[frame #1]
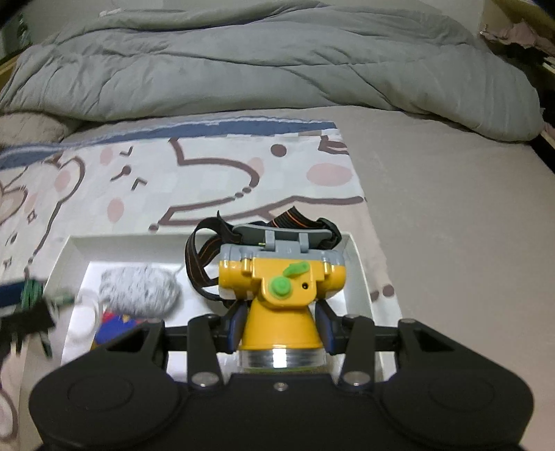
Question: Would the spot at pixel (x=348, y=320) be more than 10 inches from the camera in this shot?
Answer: Nope

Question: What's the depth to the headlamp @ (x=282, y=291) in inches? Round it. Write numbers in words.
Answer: Four inches

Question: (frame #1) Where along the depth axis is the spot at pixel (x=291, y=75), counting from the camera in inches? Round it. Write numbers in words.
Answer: Nineteen inches

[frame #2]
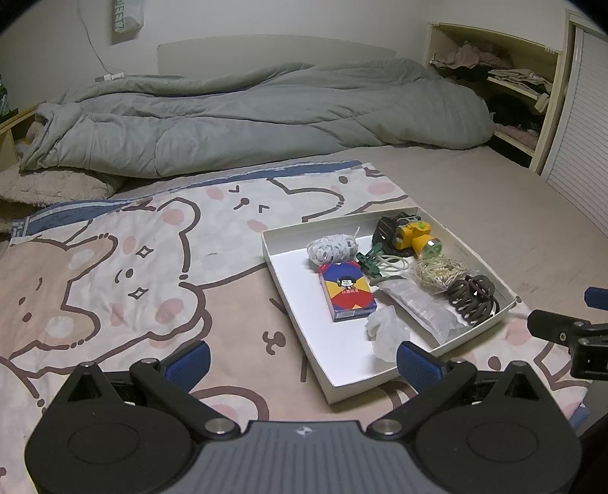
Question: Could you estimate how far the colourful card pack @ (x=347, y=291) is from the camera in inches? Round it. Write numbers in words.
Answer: Fifteen inches

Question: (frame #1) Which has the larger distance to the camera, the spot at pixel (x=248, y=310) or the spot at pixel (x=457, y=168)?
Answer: The spot at pixel (x=457, y=168)

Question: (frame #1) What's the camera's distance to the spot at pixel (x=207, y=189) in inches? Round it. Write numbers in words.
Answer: Thirteen inches

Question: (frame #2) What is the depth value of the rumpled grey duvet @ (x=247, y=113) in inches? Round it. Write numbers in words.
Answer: Twenty-eight inches

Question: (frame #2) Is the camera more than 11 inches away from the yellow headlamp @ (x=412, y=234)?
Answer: Yep

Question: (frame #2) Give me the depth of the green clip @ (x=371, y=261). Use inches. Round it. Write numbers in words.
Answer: Seventeen inches

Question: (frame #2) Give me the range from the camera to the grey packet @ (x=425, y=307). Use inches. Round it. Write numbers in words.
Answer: Fourteen inches

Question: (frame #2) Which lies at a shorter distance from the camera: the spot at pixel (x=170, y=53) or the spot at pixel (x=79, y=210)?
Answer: The spot at pixel (x=79, y=210)

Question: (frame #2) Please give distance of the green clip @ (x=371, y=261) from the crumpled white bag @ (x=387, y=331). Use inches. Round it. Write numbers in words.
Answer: Five inches

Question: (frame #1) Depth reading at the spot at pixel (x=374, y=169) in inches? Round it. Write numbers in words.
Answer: Sixteen inches

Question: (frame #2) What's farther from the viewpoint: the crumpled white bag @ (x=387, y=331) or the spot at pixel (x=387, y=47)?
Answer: The spot at pixel (x=387, y=47)

